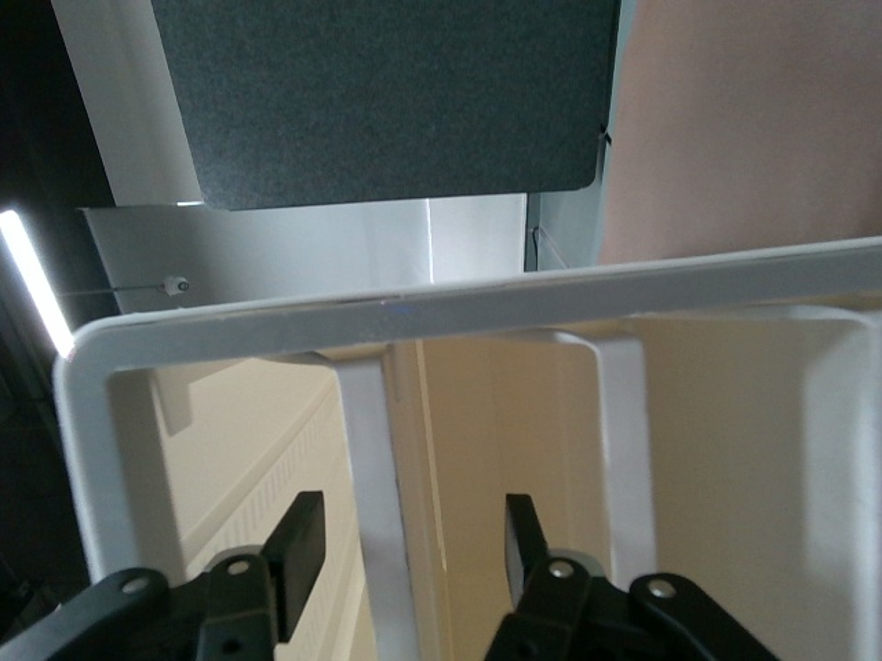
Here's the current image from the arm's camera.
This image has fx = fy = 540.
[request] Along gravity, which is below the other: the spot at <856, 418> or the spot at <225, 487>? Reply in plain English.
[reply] Of the spot at <856, 418> and the spot at <225, 487>, the spot at <856, 418> is lower.
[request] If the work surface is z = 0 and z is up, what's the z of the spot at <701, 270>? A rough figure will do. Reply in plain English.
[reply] The spot at <701, 270> is 139 mm above the work surface.
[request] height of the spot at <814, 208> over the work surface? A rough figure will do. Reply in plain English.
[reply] The spot at <814, 208> is 0 mm above the work surface.
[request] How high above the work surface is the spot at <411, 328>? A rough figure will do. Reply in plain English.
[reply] Measured up from the work surface, the spot at <411, 328> is at 211 mm.
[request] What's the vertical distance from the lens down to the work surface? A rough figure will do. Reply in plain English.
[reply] The camera is 210 mm above the work surface.
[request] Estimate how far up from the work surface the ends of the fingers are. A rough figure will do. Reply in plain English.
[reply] The fingertips are 216 mm off the work surface.
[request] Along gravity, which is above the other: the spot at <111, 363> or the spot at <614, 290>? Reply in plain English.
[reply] The one that's higher is the spot at <111, 363>.
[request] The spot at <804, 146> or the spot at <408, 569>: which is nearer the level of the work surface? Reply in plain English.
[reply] The one that's lower is the spot at <804, 146>.
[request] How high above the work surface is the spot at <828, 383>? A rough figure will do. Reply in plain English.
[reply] Relative to the work surface, the height of the spot at <828, 383> is 96 mm.
